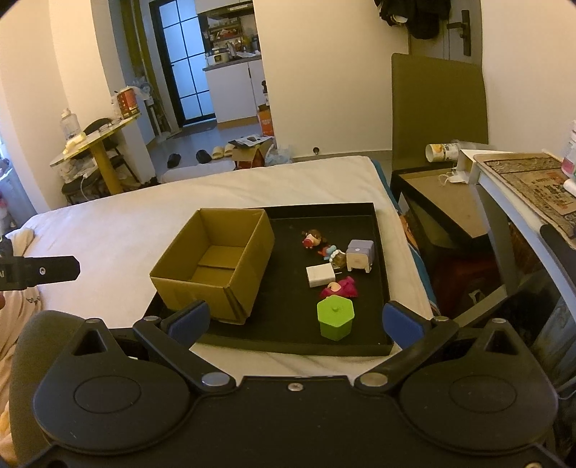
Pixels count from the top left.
What's the as-the-crow-flies distance from the green hexagonal pot at (335,318) to the black tray at (288,338)? Round it.
approx. 9 centimeters
Compared to the grey desk at (520,215), how much farther from the lens is the white charger block at (320,275)? Round it.
approx. 24 centimeters
Say how far the empty cardboard box at (215,266) is from the grey desk at (520,215). Round it.
approx. 50 centimeters
The lilac-topped cube at (359,255) is how far from the camera? Round it.
approx. 45 centimeters
Camera-to-empty cardboard box at (215,266) range? Round it.
approx. 51 centimeters
Can you tell how far the green hexagonal pot at (335,318) is from the camera? Round it.
approx. 35 centimeters
